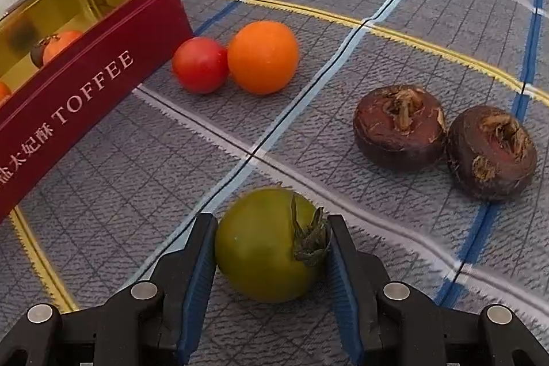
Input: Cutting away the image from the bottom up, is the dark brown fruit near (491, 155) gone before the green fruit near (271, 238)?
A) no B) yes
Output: A) no
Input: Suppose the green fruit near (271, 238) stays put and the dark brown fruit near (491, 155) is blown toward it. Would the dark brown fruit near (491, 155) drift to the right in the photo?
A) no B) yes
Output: A) no
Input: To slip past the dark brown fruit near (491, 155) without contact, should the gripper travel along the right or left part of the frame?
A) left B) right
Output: A) left
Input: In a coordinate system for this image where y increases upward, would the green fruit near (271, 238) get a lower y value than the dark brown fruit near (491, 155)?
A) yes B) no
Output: A) yes
